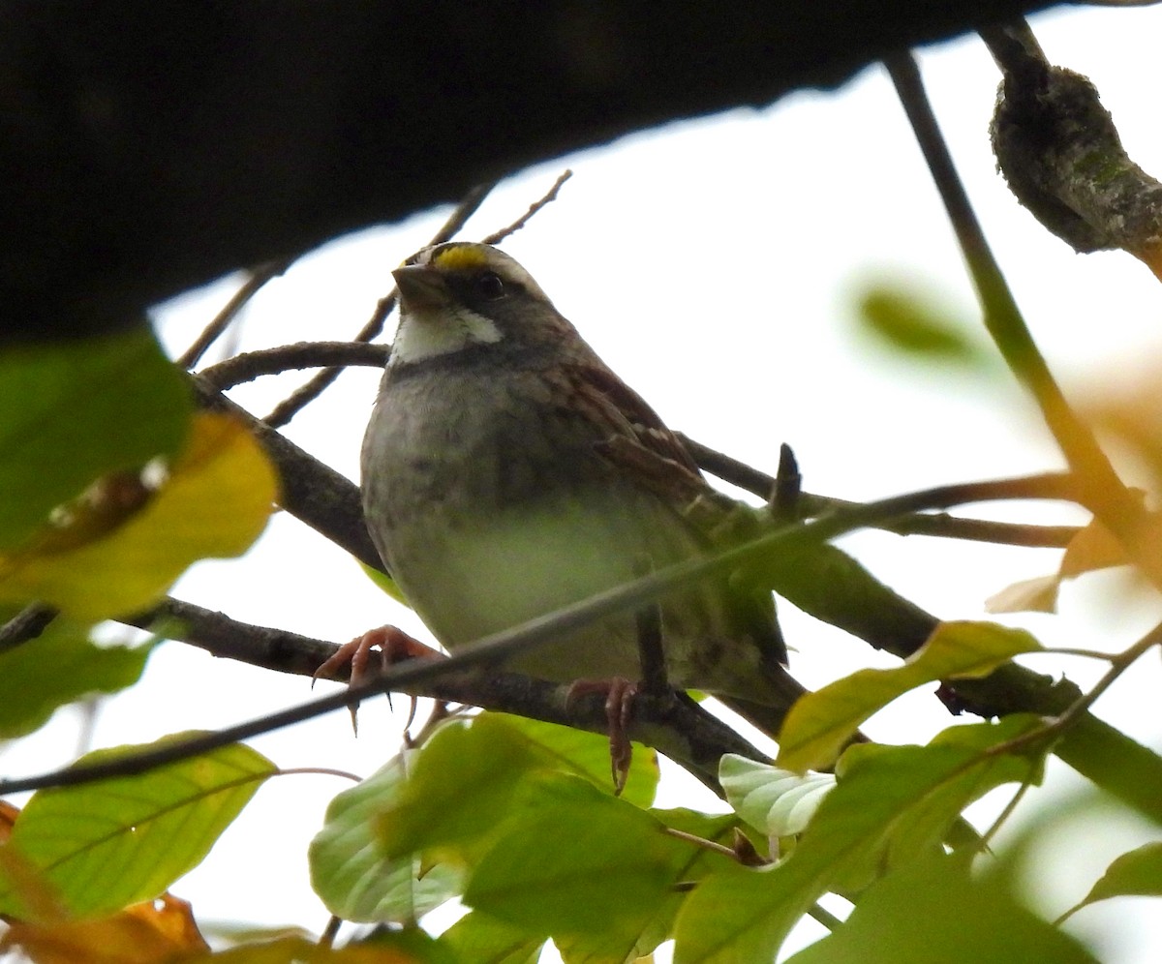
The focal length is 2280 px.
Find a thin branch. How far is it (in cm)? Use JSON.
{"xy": [926, 521], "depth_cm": 49.0}
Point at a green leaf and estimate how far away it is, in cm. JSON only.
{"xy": [487, 780], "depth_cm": 53.0}
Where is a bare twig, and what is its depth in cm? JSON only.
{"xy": [1019, 336], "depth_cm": 40.6}
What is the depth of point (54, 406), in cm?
42.5
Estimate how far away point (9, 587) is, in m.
0.443
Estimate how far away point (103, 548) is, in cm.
44.5
